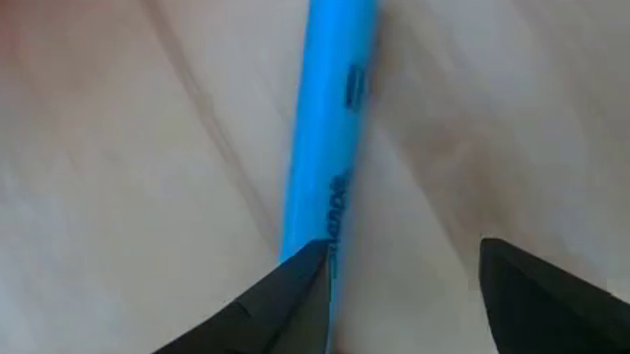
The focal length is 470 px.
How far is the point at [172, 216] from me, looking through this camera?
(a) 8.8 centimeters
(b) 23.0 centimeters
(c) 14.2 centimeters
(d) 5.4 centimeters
c
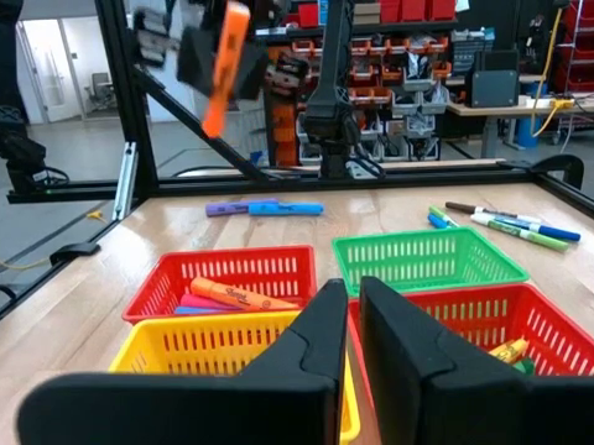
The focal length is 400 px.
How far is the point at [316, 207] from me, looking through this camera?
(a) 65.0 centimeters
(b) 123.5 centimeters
a
